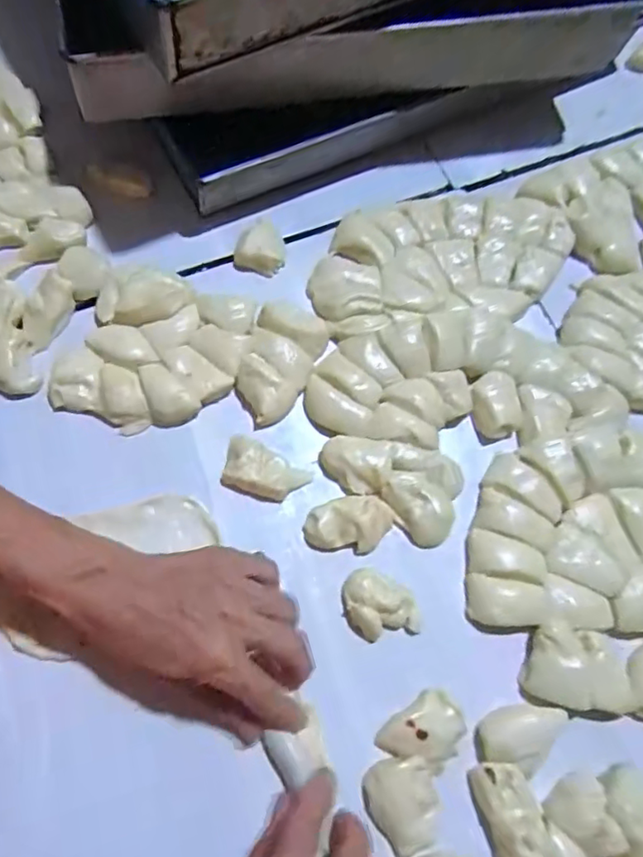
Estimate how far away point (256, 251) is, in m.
0.457
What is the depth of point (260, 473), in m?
0.400
